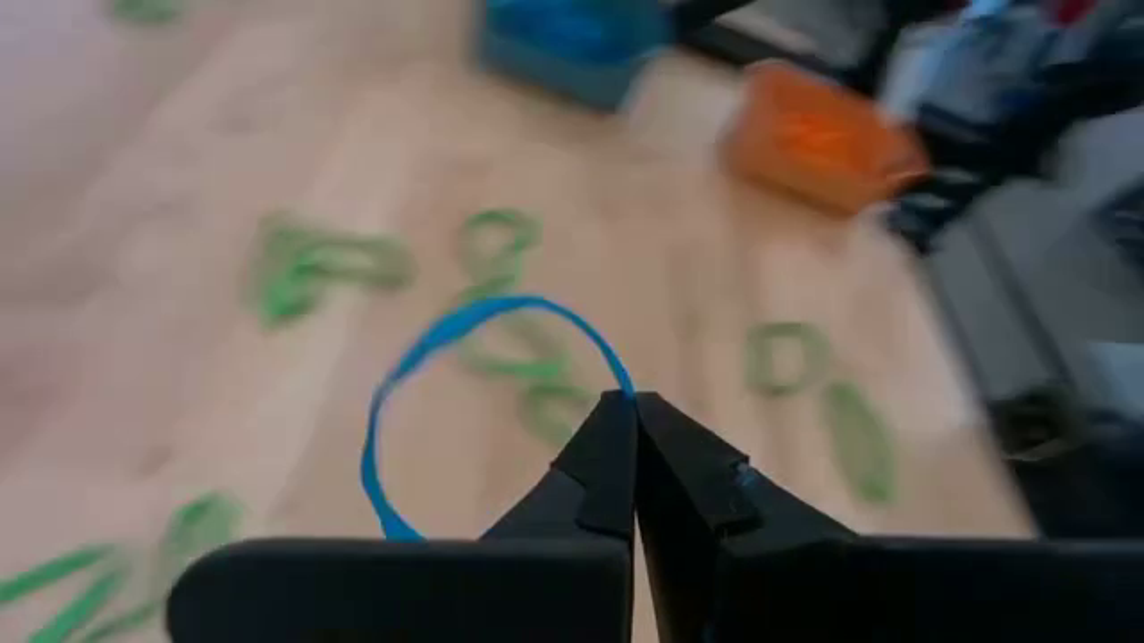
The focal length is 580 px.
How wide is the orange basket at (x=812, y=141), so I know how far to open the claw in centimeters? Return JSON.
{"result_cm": 16.3}
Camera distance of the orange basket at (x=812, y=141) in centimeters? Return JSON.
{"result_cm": 50.5}
